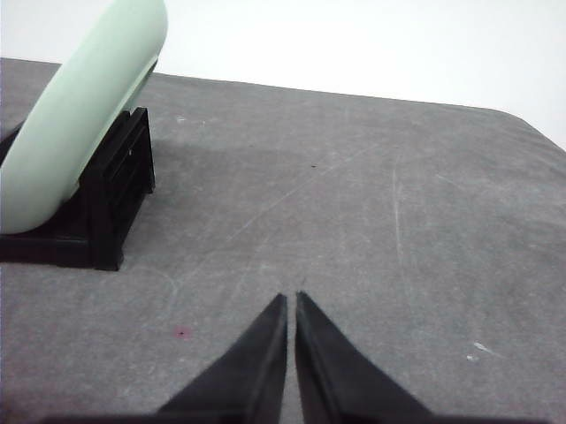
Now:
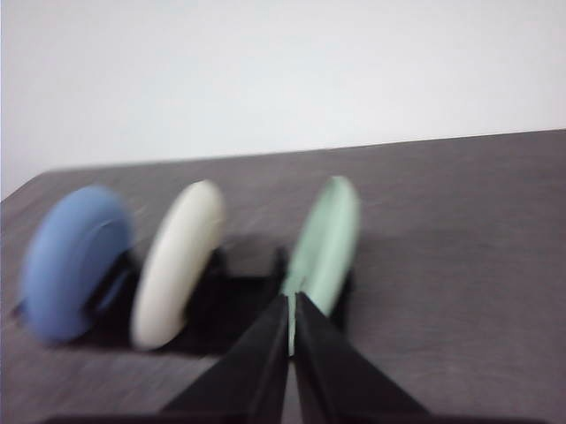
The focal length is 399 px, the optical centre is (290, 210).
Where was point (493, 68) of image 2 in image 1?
[344, 17]
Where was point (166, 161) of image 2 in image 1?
out of view
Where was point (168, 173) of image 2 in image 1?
out of view
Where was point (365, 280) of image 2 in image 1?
[172, 184]
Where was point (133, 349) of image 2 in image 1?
out of view
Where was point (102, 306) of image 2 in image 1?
out of view
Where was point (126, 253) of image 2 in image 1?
out of view
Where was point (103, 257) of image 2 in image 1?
out of view
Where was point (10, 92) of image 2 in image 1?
out of view
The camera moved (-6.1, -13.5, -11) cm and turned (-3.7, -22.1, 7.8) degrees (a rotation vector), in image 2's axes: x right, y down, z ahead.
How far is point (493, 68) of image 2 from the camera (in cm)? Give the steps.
Same point in image 1: (344, 17)
Lens distortion: small
With the camera's turn undone = (344, 17) rotated by (3.7, 22.1, -7.8) degrees = (488, -62)
Parallax in y = -62 - 68 = -130 px
Pixels from centre = -62 - 210 = -272 px
Depth = (focal length * move down - pixels from centre * move ahead) / parallax = (399 * (-13.5) - (-272) * (-11)) / (-130) = (-5386.5 - 2992) / (-130) = -8378.5 / (-130) = 64.5 cm
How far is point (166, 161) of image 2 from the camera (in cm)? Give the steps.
Same point in image 1: out of view, so can't triangulate
Depth by eye ~ 92.8 cm
